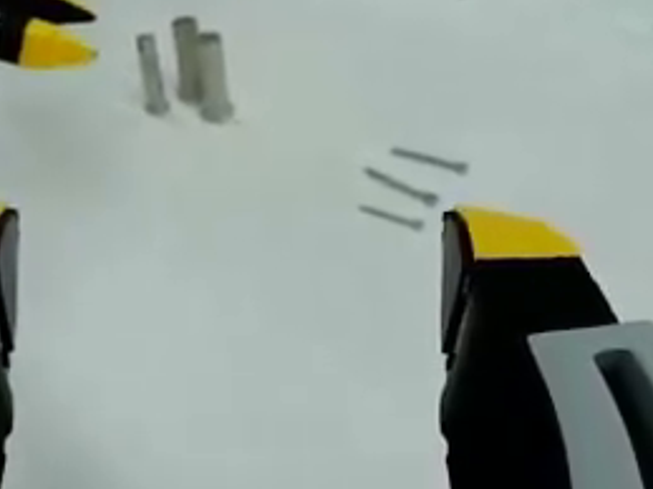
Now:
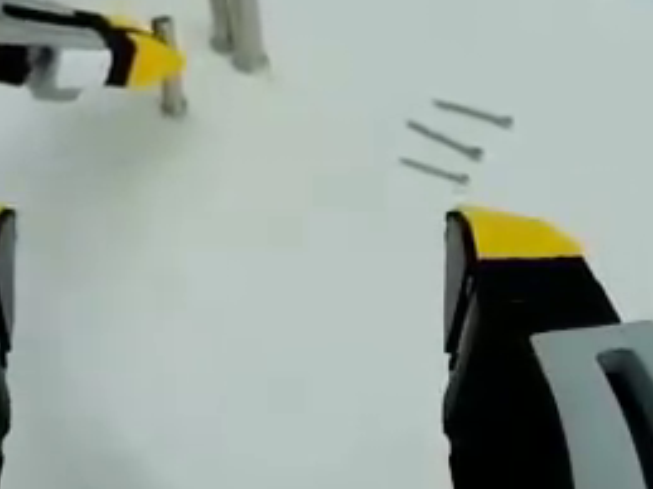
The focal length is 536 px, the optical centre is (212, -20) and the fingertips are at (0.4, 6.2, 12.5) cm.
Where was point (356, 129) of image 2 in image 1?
[319, 175]
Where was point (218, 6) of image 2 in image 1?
[185, 58]
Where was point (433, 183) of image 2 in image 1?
[390, 229]
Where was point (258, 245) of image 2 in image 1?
[227, 285]
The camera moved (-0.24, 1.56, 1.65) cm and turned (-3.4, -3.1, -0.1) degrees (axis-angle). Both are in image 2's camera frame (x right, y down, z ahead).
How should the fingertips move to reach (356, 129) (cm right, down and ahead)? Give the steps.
Same point in image 1: (319, 175)
Lens distortion: too large to triangulate
Estimated depth: about 30.0 cm
Right of the camera: about 8.5 cm
Down from the camera: about 8.8 cm
From the fingertips = (right, down, depth) - fingertips = (8.5, 8.8, 30.0) - (0.4, 6.2, 12.5) = (8.1, 2.6, 17.5) cm
Would closing now pinch that exact spot? no
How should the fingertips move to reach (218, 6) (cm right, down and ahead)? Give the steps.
Same point in image 1: (185, 58)
Lens distortion: small
Without the rotation = (185, 58) rotated by (3.4, 3.1, 0.1) degrees = (214, 26)
Shift in y = 26 - 6 = 20 px
Pixels from centre = 26 - (-20) = 46 px
Depth = (focal length * move down - pixels from centre * move ahead) / shift = (536 * 1.56 - 46 * 1.65) / 20 = (836.16 - 75.9) / 20 = 760.26 / 20 = 38.0 cm
Right of the camera = (x - centre x) * depth / focal length = (218 - 212) * 38.0 / 536 = 0.4 cm
Down from the camera = (y - centre y) * depth / focal length = (6 - (-20)) * 38.0 / 536 = 1.8 cm
From the fingertips = (right, down, depth) - fingertips = (0.4, 1.8, 38.0) - (0.4, 6.2, 12.5) = (0.0, -4.4, 25.5) cm
Would closing now pinch that exact spot? no
